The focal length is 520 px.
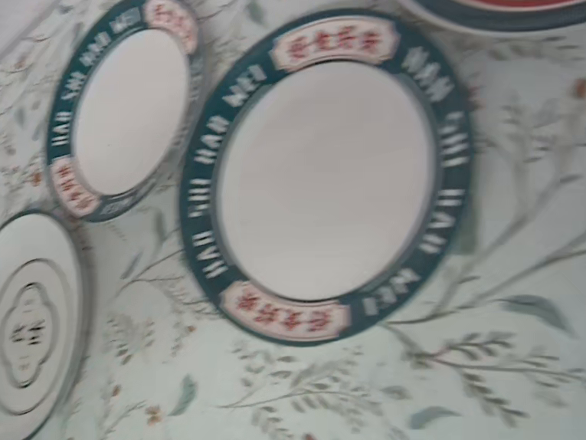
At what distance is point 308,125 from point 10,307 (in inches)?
12.11

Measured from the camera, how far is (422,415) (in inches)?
10.21

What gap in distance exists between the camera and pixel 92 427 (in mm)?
354

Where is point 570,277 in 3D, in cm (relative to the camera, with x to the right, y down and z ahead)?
(11.6, 2.2, 24.5)

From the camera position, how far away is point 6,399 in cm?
39.9

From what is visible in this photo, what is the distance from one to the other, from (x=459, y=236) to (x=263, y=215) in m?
0.11

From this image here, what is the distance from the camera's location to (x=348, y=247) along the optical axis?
0.29 metres

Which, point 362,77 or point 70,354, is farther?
point 70,354

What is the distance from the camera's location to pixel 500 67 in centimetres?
27.6

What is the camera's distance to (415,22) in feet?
1.00

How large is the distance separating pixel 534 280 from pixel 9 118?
0.50 metres

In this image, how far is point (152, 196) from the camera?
37.6 cm

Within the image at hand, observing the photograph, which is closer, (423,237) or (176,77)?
(423,237)

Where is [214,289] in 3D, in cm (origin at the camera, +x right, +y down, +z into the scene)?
(-5.0, 3.9, 31.0)

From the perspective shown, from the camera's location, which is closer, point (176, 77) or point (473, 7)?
point (473, 7)

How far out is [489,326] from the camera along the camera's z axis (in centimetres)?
25.5

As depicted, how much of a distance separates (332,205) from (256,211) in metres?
0.05

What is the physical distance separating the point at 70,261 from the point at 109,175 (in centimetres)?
7.2

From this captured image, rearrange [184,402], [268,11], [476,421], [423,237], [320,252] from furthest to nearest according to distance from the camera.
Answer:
1. [268,11]
2. [184,402]
3. [320,252]
4. [423,237]
5. [476,421]

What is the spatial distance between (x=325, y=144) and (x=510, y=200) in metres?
0.10

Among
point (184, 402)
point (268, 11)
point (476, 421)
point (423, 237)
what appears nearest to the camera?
point (476, 421)

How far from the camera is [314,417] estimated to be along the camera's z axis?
0.927 feet

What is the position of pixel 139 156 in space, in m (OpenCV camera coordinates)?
(-0.122, -0.046, 0.388)
